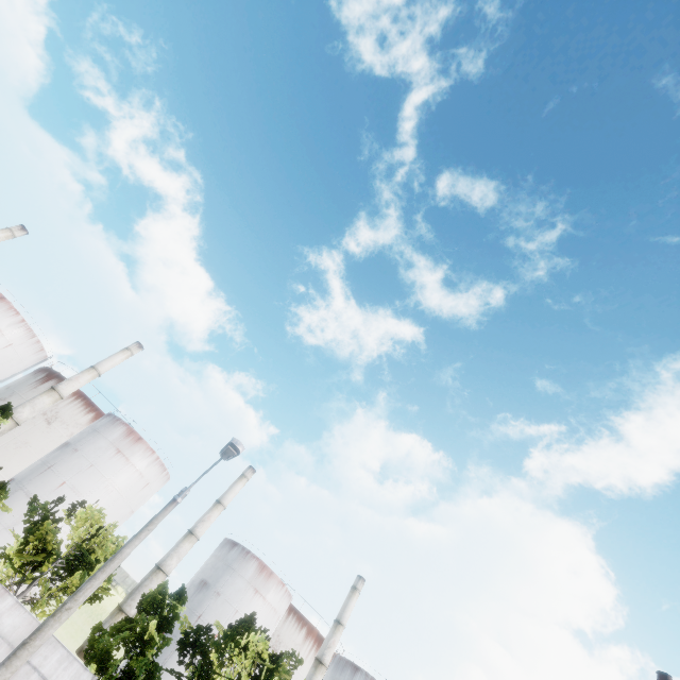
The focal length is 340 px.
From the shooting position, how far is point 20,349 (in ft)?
147

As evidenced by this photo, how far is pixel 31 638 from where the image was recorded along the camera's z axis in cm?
773

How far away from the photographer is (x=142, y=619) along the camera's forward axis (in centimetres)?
1942

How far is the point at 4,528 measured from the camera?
1373 inches

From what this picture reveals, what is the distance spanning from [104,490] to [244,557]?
19727 millimetres

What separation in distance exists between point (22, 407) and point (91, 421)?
39.4m

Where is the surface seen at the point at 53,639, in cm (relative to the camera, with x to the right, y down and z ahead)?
(-1199, 1253, 1424)

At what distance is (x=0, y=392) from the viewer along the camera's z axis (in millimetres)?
73875

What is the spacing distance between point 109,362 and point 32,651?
151 feet

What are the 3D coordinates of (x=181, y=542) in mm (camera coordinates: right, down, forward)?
(-20264, 25822, 43375)

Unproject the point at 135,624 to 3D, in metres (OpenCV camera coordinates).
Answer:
(-11.26, 15.65, 18.72)

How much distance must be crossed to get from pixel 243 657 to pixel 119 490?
31.0 metres

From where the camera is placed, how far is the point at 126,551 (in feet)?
30.3

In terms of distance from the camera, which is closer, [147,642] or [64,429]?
[147,642]

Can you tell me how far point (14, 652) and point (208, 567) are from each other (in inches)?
1823

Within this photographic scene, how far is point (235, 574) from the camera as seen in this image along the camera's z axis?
145ft

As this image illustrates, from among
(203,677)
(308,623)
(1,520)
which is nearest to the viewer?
(203,677)

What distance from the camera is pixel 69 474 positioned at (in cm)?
3950

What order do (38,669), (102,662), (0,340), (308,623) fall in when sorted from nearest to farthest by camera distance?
(38,669) → (102,662) → (0,340) → (308,623)

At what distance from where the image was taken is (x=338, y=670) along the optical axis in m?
49.4

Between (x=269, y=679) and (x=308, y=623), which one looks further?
(x=308, y=623)

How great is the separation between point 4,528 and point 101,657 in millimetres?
28576

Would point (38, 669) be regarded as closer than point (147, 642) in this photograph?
Yes
